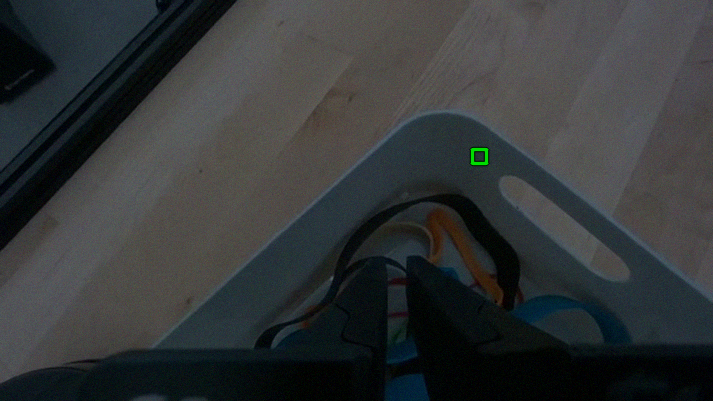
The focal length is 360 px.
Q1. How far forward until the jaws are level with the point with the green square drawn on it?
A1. 5.0 cm.

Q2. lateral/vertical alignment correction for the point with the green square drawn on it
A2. 3.9 cm right and 2.3 cm up, then it's aligned.

